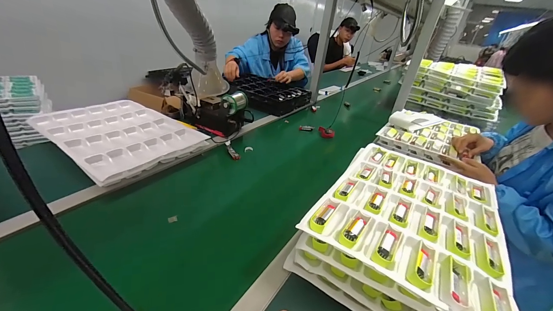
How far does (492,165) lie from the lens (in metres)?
0.839

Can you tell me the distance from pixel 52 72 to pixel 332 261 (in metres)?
1.816

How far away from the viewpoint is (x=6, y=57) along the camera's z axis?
1.260 metres

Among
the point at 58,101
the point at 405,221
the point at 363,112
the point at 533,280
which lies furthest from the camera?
the point at 363,112

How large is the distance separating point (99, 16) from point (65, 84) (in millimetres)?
508

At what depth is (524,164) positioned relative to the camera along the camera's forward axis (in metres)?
0.683

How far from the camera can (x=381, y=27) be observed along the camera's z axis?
2.065 metres

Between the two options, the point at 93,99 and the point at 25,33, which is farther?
the point at 93,99

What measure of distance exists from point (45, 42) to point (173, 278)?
5.117ft

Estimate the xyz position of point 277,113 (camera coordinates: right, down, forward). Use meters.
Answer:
(0.006, -0.187, 1.114)

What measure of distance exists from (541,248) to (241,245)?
0.785 metres

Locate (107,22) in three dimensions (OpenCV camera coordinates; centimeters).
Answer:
(-113.2, -89.4, 168.0)

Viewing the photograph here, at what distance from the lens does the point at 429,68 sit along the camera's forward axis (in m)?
1.286

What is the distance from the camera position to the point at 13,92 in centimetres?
119.4

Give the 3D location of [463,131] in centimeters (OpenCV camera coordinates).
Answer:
(75.3, -9.7, 100.9)

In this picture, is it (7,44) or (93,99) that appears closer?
(7,44)

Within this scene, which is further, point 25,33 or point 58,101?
point 58,101

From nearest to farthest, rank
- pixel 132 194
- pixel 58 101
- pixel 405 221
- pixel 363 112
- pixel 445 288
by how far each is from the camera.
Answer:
1. pixel 445 288
2. pixel 405 221
3. pixel 132 194
4. pixel 58 101
5. pixel 363 112

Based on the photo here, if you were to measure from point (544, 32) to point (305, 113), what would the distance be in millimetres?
888

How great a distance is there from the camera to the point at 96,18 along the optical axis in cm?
161.0

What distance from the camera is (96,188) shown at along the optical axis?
22.42 inches

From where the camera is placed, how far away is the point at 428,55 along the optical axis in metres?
1.784

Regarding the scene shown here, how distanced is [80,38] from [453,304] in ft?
6.870
